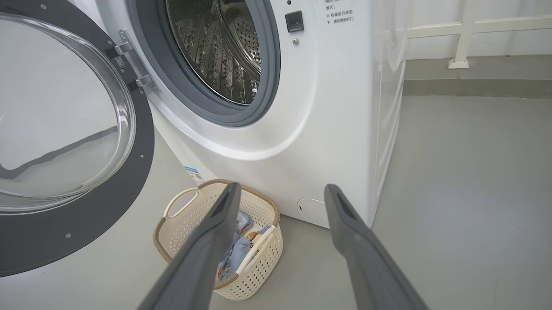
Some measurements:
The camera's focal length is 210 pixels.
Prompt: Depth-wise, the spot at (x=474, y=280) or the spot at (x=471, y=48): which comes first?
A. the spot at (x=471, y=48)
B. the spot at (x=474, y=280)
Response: B. the spot at (x=474, y=280)

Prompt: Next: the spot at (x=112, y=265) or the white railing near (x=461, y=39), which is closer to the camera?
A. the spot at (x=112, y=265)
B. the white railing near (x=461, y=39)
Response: A. the spot at (x=112, y=265)

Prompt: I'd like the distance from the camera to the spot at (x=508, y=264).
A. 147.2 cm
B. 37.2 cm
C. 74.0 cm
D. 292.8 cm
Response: B. 37.2 cm

